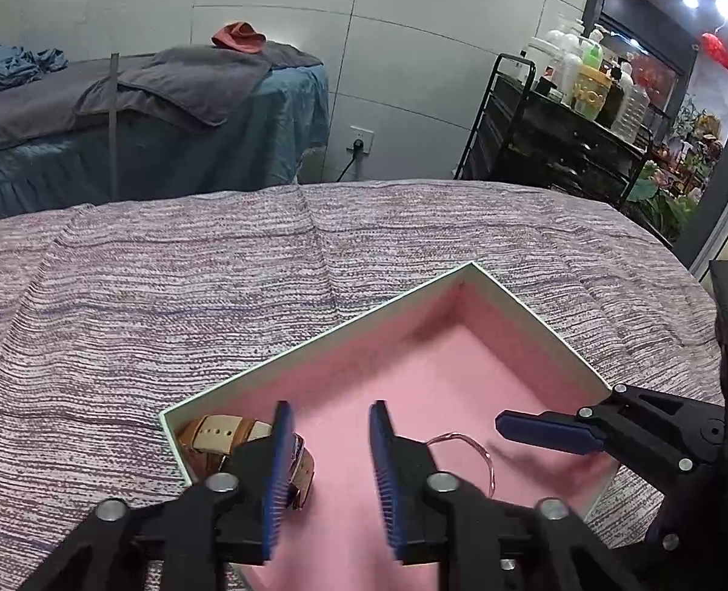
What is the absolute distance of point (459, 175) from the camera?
1.262 metres

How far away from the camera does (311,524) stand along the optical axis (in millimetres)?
152

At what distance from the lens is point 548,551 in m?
0.053

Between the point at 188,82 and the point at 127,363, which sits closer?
the point at 127,363

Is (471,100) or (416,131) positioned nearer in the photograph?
(471,100)

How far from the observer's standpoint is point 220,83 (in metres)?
0.589

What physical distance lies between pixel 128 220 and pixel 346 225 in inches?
7.99

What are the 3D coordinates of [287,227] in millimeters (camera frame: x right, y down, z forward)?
(-65, -59, 314)

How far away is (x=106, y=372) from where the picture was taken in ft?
0.588

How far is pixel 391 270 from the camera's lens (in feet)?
0.941

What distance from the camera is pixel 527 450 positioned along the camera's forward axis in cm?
19.3

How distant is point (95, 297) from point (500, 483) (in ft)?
0.943

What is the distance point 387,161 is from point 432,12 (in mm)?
591

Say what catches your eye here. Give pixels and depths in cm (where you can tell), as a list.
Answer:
- brown-strapped watch [233,439]
- thin silver bangle [482,458]
- massage bed [125,106]: 52.8 cm

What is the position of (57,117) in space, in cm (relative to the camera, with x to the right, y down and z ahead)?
(-68.1, -42.7, 55.9)

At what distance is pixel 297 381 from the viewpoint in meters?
0.182

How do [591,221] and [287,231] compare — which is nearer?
[287,231]

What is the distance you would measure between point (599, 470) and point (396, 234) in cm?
24.4
